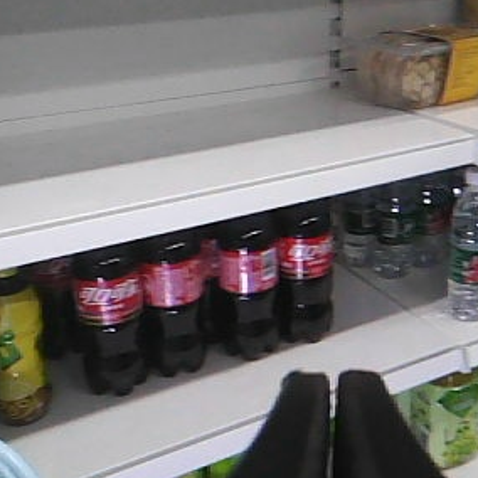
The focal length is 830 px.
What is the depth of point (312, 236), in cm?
107.5
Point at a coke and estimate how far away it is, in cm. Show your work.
Location: (108, 297)
Edges: (79, 325), (138, 317)
Span in pixels = √((138 - 79)² + (325 - 317)²) = 60 px
Real span ≈ 6.7 cm
Distance = focal length · real span / span in pixels = 830 · 6.7 / 60 = 92.7 cm
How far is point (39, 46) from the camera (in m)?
1.05
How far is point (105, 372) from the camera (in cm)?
101.1
